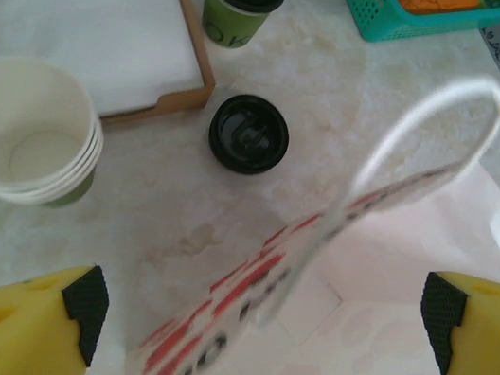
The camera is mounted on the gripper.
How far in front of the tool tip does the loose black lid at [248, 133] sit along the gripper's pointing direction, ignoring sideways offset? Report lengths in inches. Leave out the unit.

12.8

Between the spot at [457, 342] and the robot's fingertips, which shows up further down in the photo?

The spot at [457, 342].

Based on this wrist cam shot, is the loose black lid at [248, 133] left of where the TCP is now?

Yes.

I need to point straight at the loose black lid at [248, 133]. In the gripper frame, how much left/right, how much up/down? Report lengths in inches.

0.7 left / 3.9 down

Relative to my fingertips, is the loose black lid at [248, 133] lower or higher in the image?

Higher.

